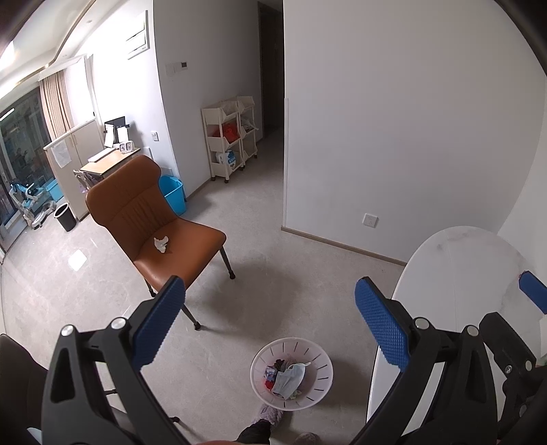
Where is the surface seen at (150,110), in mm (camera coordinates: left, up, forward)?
(1098, 1029, 1493)

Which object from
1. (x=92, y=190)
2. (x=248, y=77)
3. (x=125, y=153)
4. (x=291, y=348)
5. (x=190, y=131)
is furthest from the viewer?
(x=248, y=77)

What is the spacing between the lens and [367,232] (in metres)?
1.416

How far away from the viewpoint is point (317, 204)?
145.2 cm

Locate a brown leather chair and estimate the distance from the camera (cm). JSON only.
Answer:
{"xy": [147, 219], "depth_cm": 106.7}

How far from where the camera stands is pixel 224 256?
1.288 meters

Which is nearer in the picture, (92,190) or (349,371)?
(92,190)

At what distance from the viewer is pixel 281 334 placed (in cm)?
112.5

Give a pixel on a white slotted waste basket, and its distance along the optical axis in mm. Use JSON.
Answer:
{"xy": [292, 373], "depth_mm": 622}

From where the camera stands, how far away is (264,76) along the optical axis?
2818 mm

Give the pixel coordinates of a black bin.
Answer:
(66, 216)

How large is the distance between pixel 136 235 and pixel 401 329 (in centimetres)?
123.7

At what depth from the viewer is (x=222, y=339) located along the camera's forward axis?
1.096 m

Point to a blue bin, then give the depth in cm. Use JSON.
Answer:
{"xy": [172, 193], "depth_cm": 172.8}

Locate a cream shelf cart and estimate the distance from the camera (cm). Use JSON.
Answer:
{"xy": [230, 136], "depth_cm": 210.9}

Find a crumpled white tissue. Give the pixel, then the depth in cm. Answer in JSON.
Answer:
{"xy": [160, 244], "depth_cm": 101.9}

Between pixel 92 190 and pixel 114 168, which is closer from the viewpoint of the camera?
pixel 92 190

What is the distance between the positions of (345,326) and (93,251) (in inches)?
93.42

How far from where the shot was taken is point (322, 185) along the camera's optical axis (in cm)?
133.3

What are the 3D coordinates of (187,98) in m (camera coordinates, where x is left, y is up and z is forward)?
(0.792, 1.185, 1.635)

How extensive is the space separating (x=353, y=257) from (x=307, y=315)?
1.990ft

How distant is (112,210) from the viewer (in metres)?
0.865

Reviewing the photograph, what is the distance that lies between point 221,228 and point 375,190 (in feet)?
4.170
